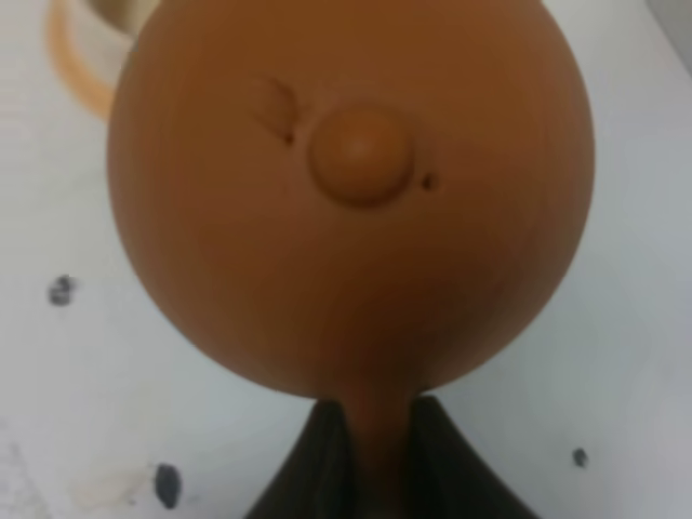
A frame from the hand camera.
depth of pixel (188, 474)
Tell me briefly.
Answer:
Looking through the camera, pixel (188, 474) is about 0.217 m away.
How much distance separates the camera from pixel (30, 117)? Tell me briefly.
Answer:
The depth at pixel (30, 117) is 0.223 m.
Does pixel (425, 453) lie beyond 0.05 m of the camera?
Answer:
Yes.
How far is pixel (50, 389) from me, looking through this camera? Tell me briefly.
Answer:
Pixel (50, 389) is at a depth of 0.207 m.
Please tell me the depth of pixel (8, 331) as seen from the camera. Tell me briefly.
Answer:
Along the camera's viewing axis, pixel (8, 331) is 0.206 m out.
